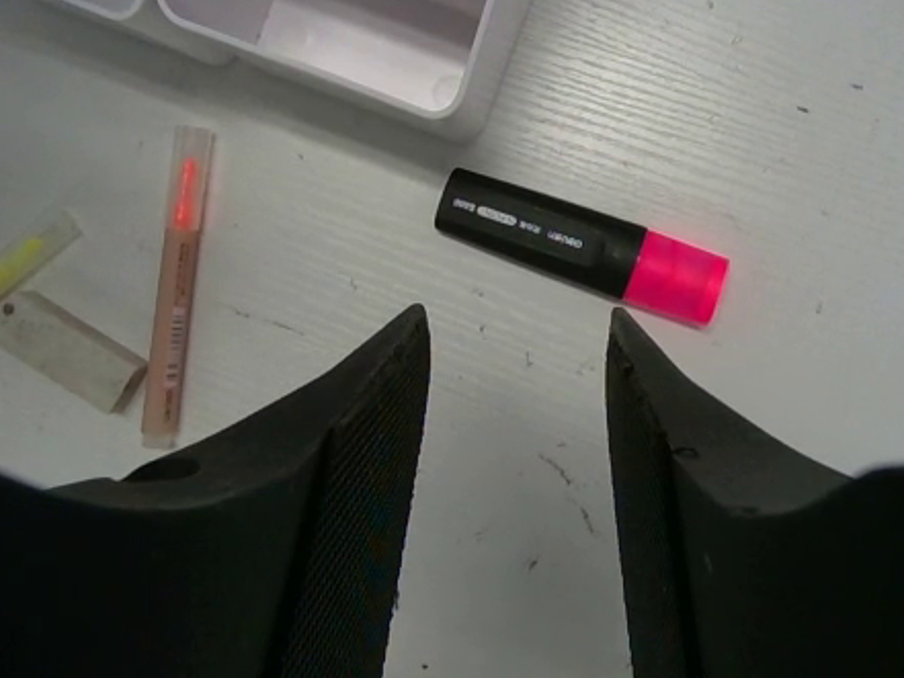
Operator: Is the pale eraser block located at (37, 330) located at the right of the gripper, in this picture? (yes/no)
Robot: no
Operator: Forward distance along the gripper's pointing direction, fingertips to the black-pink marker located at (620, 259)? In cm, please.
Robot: 9.1 cm
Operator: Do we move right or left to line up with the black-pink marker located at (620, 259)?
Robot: right
